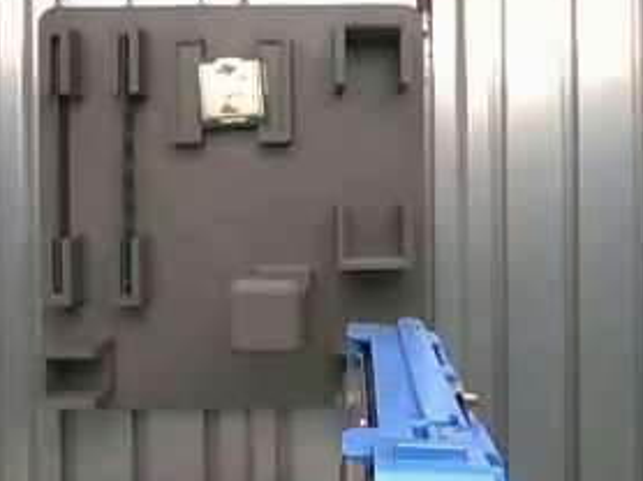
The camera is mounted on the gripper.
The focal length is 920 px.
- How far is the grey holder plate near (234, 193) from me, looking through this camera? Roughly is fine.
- 49 cm.
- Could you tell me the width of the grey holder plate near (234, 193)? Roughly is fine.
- 20 cm.
